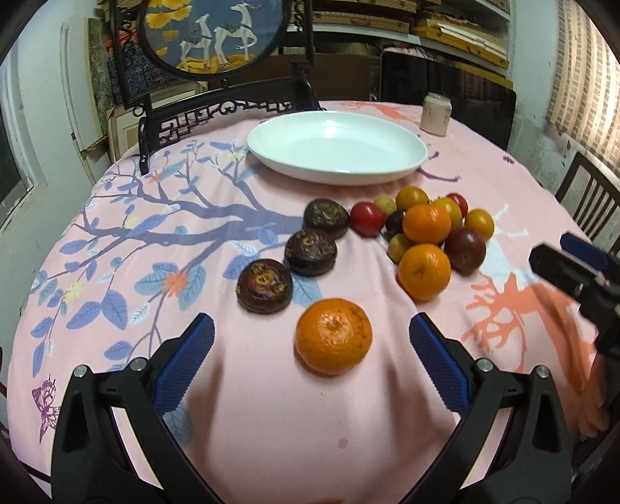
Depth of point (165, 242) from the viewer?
Somewhere near 0.212 m.
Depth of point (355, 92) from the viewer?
Somewhere near 1.006 m.
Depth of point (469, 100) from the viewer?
Somewhere near 1.380 m.
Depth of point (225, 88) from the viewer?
Somewhere near 0.371 m.
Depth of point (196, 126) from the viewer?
Somewhere near 0.398 m.
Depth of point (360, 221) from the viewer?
Somewhere near 0.206 m.
